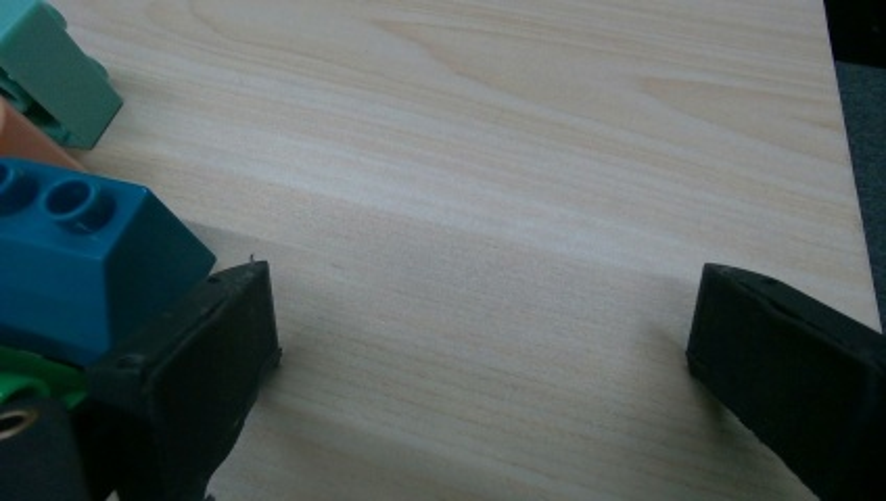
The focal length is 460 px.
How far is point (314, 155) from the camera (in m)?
0.125
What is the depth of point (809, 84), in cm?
13.7
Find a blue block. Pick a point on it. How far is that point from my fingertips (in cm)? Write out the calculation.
Where the fingertips would meet: at (478, 276), depth ~ 11.2 cm
Blue block: at (103, 259), depth ~ 7.7 cm
Forward = object depth - fingertip depth = 7.7 - 11.2 = -3.5 cm
Right of the fingertips ~ -6.7 cm
Down from the fingertips ~ -0.5 cm
Straight-line distance = sqrt(forward**2 + right**2 + down**2) = sqrt((-3.5)**2 + (-6.7)**2 + (-0.5)**2) = 7.6 cm
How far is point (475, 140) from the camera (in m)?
0.127
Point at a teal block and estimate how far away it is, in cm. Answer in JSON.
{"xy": [57, 88], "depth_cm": 11.4}
